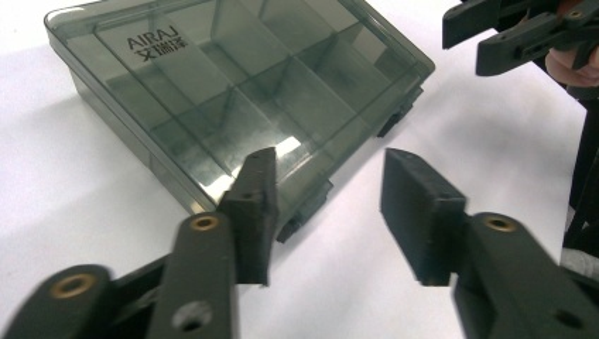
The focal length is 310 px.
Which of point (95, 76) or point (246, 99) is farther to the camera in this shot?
point (246, 99)

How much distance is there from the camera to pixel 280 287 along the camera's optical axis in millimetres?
159

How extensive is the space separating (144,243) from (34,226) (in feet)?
0.146

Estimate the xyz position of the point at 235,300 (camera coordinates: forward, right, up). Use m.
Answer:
(0.056, -0.012, -0.024)

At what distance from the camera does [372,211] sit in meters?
0.204

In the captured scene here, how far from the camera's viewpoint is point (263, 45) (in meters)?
0.192

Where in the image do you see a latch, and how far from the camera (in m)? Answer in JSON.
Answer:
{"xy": [307, 212], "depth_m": 0.146}

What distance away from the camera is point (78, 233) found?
5.36 inches

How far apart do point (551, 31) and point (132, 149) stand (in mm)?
249

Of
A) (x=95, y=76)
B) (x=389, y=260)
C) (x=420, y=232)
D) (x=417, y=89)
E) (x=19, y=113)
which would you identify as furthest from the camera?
(x=417, y=89)

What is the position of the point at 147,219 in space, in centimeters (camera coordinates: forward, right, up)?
(15.0, -7.5, -2.5)

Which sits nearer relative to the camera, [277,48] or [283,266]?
[283,266]

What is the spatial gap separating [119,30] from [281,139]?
0.322 ft

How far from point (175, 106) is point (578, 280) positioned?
0.481 ft

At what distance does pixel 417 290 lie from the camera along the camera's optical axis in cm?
19.0

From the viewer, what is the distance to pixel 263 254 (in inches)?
3.09

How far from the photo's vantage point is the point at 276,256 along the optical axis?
166 mm

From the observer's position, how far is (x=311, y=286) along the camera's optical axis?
0.543 feet
